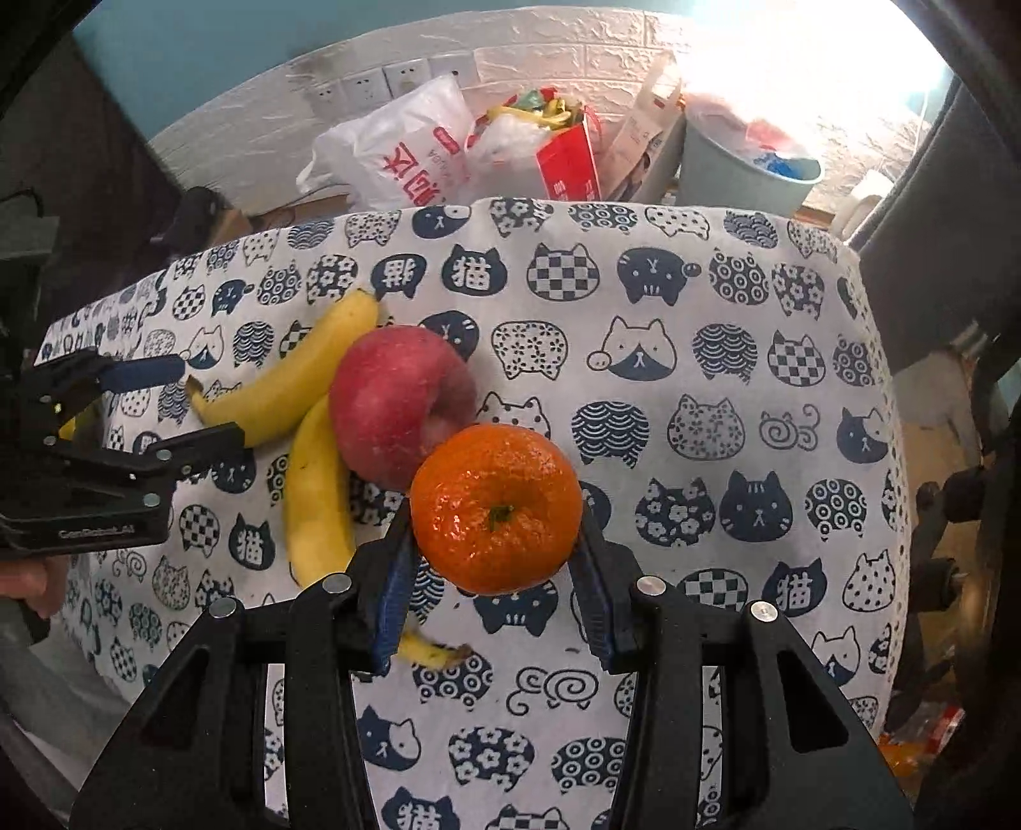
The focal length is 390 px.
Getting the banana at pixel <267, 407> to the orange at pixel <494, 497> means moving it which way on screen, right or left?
Right
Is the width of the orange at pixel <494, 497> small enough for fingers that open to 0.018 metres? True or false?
False
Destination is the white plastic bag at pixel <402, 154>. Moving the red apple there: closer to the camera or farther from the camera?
Farther
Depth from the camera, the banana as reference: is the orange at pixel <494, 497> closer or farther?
Closer
